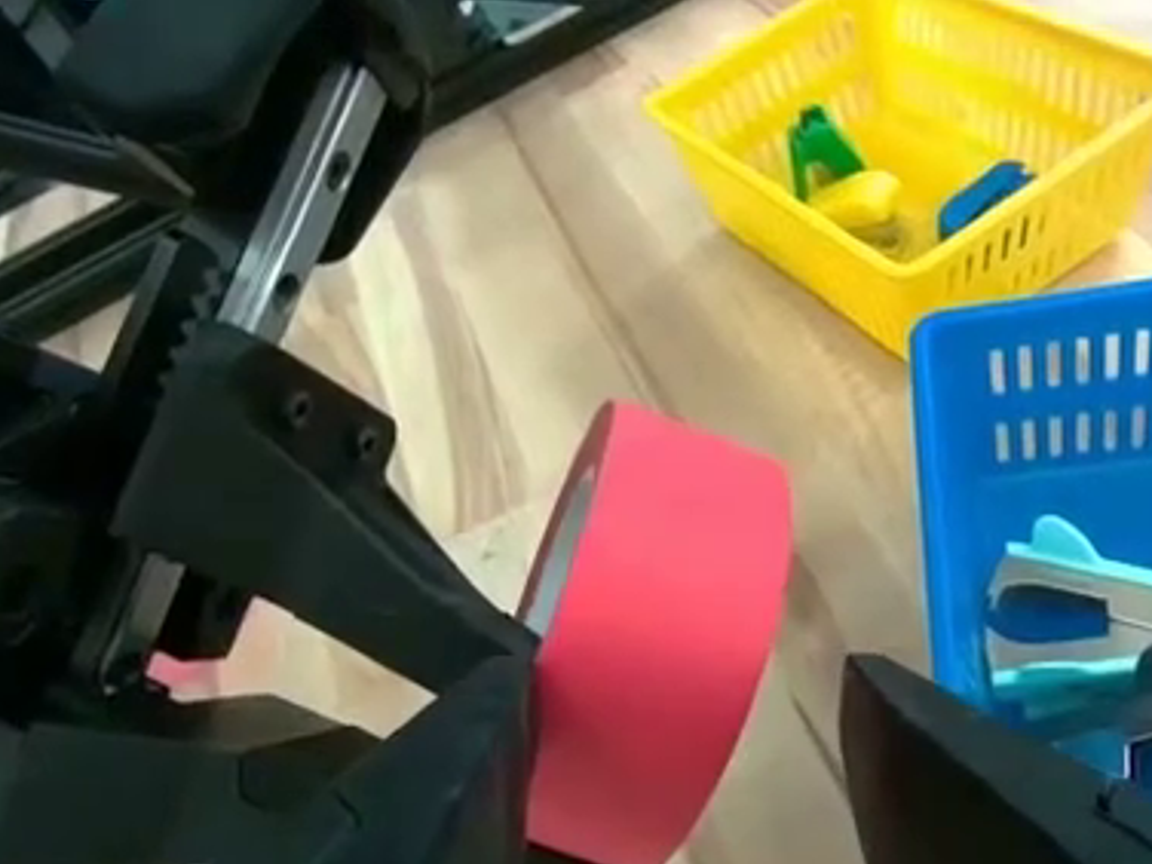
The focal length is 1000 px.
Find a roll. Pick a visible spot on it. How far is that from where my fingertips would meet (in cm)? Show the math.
Where the fingertips would meet: pixel (706, 711), depth ≈ 10.9 cm
Roll: pixel (663, 641), depth ≈ 10.9 cm
Ahead = object depth - fingertip depth = 10.9 - 10.9 = 0.0 cm
Right of the fingertips ≈ -0.5 cm
Down from the fingertips ≈ -0.8 cm
Total distance = √(ahead² + right² + down²) = √(0.0² + (-0.5)² + (-0.8)²) = 0.9 cm
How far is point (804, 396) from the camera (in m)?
0.340
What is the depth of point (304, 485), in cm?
12.7
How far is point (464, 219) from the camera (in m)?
0.477
